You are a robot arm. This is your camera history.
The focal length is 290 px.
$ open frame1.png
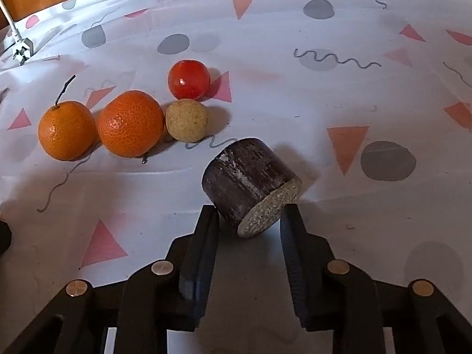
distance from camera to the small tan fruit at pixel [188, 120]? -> The camera is 15.0 centimeters from the small tan fruit at pixel [188, 120].
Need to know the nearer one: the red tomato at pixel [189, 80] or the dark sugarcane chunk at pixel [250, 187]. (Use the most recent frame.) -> The dark sugarcane chunk sits closer.
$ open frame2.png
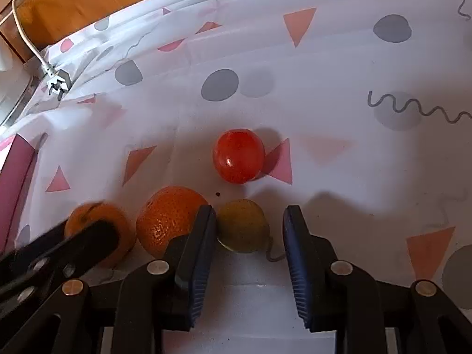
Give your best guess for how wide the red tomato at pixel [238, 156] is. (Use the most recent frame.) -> I'd put it at 2.8 centimeters.
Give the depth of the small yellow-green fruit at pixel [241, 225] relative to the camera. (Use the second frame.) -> Somewhere near 11.9 centimeters.
